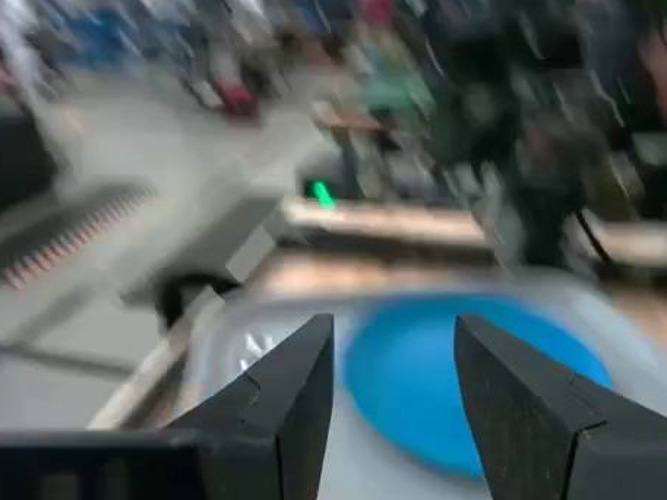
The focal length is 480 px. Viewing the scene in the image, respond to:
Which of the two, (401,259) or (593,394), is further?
(401,259)

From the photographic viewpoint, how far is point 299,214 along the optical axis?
80.2cm

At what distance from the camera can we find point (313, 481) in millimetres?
80

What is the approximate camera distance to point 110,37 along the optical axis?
5462 millimetres

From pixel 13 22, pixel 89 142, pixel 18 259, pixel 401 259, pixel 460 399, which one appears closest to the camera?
pixel 460 399

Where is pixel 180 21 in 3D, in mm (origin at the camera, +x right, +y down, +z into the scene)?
(-1724, -2595, 5447)

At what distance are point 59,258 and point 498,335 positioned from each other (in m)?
2.858

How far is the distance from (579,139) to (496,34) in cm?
10.2

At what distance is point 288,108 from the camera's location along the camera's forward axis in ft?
19.103

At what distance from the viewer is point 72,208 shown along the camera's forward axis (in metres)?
3.171

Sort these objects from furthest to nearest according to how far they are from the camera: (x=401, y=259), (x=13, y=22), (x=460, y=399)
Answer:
(x=13, y=22), (x=401, y=259), (x=460, y=399)

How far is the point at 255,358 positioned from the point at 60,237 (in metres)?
2.717

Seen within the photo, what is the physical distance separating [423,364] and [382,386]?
0.055 m

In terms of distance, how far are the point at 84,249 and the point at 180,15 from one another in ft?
12.659

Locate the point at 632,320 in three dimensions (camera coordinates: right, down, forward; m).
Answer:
(0.354, 0.084, 0.539)

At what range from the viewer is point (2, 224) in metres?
2.917

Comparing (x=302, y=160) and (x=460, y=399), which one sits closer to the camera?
(x=460, y=399)

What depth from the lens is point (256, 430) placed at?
5.7 cm

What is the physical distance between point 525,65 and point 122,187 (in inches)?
142.42

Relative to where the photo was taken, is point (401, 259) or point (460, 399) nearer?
point (460, 399)

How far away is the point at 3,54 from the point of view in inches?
141.20

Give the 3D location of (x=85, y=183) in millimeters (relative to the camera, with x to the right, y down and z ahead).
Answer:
(-1824, -491, 3576)

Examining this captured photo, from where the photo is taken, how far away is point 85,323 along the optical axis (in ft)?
6.604
